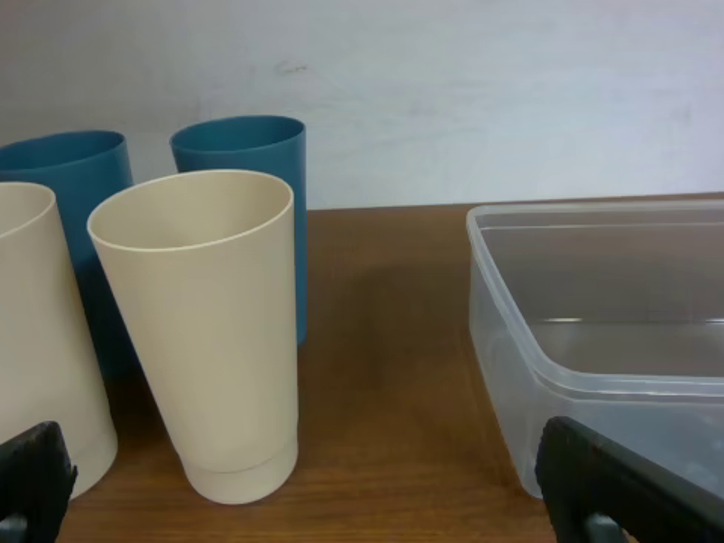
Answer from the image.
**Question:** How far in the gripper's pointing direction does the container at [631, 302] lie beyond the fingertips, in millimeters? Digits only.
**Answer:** 259

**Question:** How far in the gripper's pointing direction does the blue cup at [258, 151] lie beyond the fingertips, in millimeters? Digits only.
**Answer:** 216

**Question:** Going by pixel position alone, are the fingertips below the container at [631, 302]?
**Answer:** yes

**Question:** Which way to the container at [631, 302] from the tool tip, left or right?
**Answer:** right

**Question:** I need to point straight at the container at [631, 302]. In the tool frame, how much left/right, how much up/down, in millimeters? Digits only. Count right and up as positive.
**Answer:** 251, -115

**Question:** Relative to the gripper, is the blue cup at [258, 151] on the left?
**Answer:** yes

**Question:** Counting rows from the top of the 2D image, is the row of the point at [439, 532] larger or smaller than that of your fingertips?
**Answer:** larger

